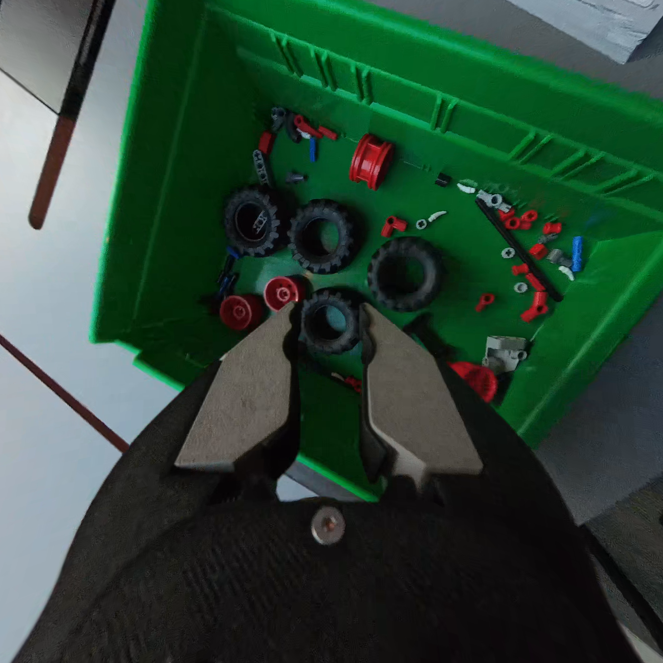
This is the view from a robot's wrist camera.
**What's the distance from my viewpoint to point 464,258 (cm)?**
I'd say 21.2 cm.

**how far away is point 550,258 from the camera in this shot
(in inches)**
About 7.7 in from the camera.

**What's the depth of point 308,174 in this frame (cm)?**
About 22.4 cm from the camera.

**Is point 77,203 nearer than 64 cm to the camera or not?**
Yes.

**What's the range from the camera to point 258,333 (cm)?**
10.8 cm from the camera.

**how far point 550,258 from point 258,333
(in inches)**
It comes to 8.2 in.

